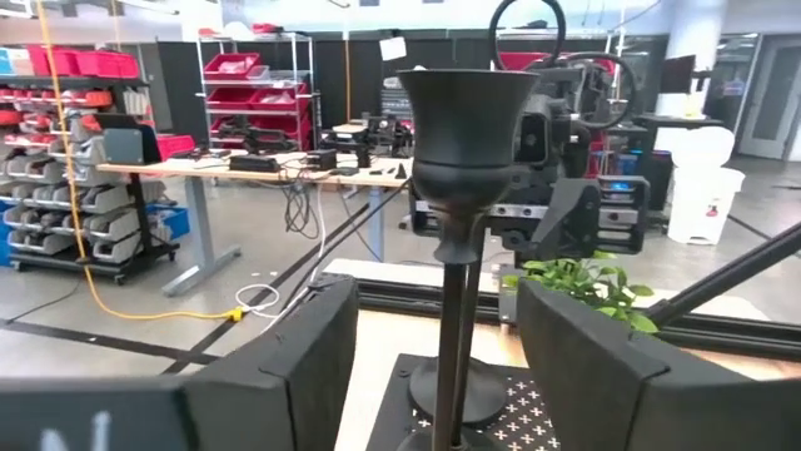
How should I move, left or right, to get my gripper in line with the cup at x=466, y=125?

right

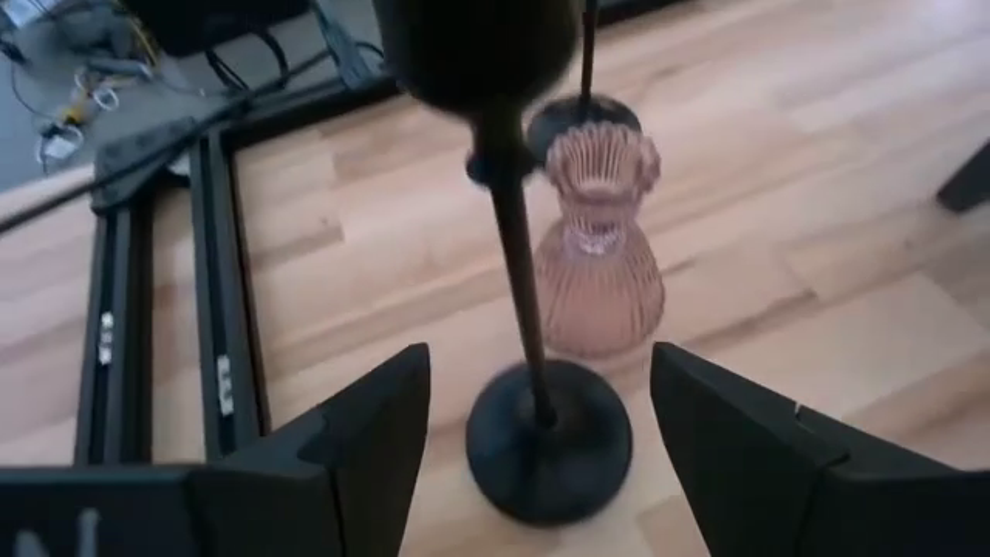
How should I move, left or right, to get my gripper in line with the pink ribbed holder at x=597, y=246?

right

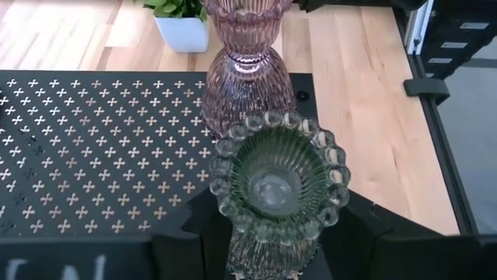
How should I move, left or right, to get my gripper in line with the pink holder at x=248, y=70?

left

